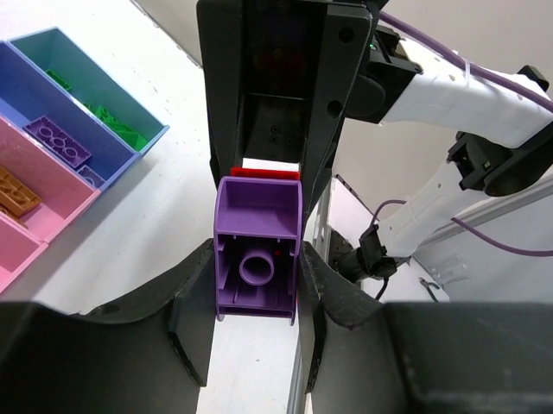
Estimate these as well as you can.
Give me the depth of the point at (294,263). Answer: 13.6 centimetres
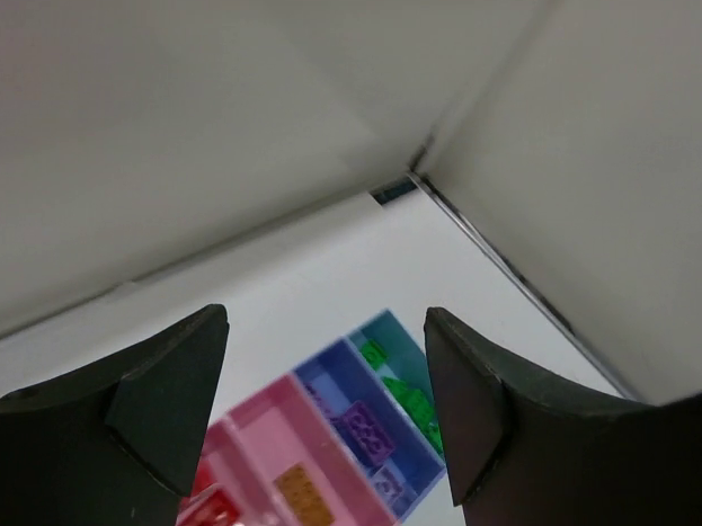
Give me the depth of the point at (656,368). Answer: 74.3 centimetres
